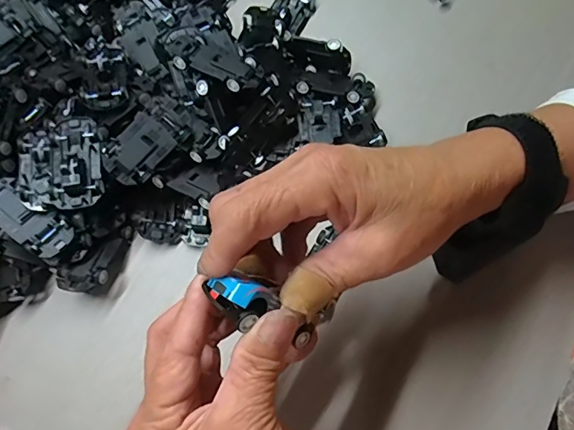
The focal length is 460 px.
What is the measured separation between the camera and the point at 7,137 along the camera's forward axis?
336 mm

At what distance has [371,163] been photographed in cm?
19.5

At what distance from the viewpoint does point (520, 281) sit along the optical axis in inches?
12.06

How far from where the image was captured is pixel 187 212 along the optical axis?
0.336m

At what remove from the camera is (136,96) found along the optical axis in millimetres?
343

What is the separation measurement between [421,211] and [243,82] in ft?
0.586

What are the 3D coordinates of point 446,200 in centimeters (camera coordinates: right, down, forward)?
(7.0, -0.6, 19.7)

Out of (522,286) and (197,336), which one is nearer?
(197,336)

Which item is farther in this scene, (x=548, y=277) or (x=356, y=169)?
(x=548, y=277)

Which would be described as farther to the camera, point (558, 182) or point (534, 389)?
point (534, 389)

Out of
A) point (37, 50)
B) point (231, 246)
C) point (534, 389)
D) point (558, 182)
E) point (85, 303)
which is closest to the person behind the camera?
point (231, 246)

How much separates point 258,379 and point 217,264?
0.052 meters

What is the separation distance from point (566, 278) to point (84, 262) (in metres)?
0.328

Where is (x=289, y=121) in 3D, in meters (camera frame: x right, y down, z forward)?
(0.003, -0.068, 0.343)

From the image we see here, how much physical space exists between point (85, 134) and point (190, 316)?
17.5cm

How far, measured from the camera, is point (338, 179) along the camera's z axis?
0.187m

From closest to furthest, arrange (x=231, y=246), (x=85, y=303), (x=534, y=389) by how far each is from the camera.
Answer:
1. (x=231, y=246)
2. (x=534, y=389)
3. (x=85, y=303)

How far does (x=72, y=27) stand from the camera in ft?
1.260

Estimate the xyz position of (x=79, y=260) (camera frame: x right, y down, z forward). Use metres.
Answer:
(-0.137, 0.031, 0.317)

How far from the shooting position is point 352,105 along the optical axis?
1.139ft

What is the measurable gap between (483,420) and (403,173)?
19.1 cm

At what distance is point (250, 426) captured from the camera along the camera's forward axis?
0.605ft

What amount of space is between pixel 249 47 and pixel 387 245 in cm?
21.3
